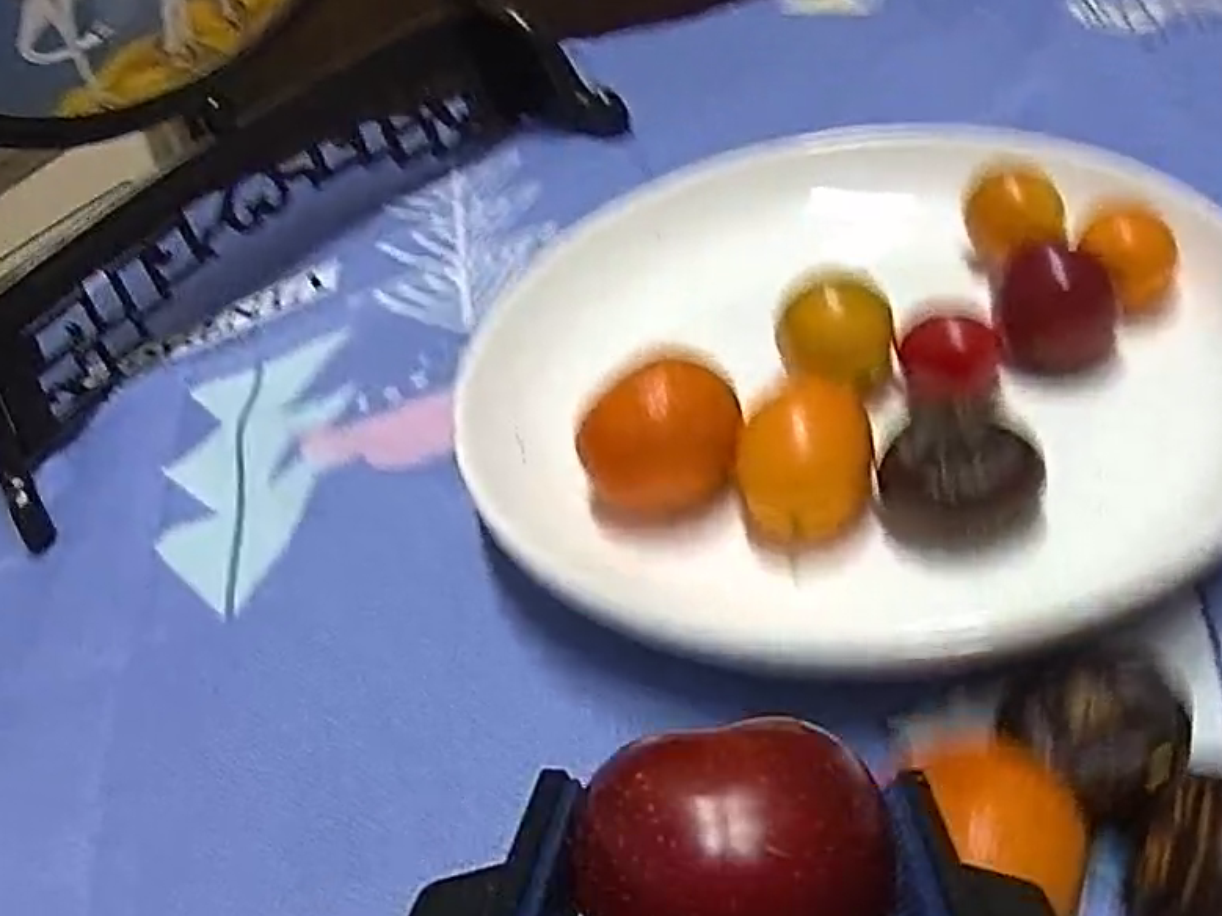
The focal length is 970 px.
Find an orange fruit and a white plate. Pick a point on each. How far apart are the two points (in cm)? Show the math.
Orange fruit: at (659, 439), depth ~ 24.1 cm
White plate: at (1174, 446), depth ~ 24.7 cm
Gap in the image plane ~ 14.1 cm
Depth gap = 24.7 - 24.1 = 0.6 cm
Total distance = sqrt(gap in the image plane**2 + depth gap**2) = sqrt(14.1**2 + 0.6**2) = 14.1 cm
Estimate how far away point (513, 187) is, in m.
0.481
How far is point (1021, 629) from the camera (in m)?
0.183
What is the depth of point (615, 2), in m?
1.076
